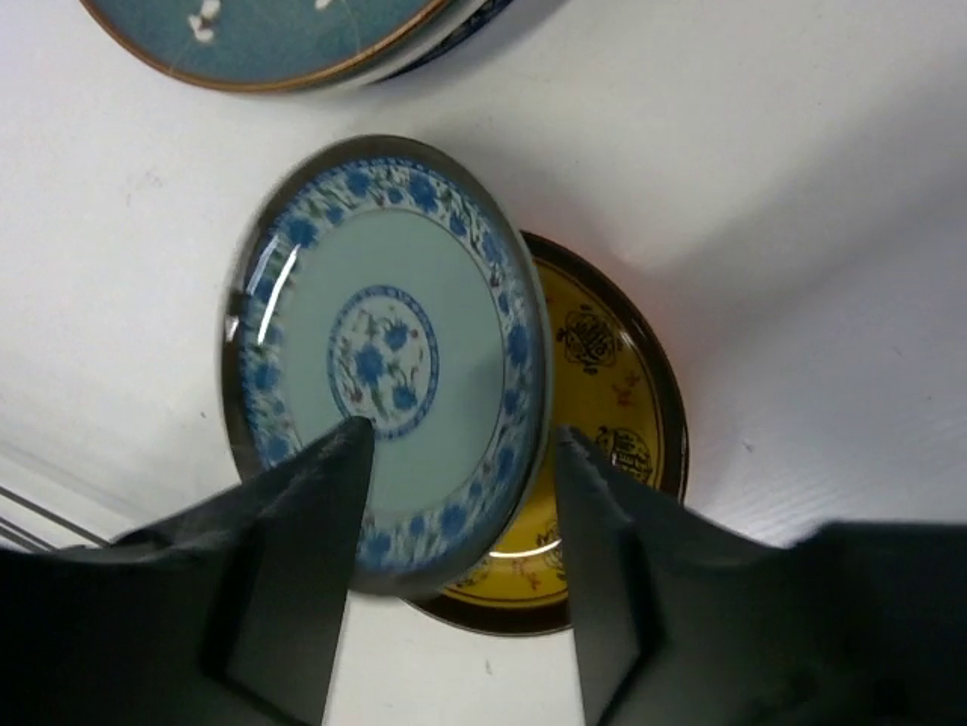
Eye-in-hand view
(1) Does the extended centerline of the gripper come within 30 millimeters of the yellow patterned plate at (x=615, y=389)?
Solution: no
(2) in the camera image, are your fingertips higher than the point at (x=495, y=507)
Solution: yes
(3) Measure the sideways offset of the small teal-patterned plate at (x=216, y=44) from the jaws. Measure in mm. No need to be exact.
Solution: 89 millimeters left
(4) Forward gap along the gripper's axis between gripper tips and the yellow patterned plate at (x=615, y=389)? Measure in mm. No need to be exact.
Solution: roughly 41 millimeters
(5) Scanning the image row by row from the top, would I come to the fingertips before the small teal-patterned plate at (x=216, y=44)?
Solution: no
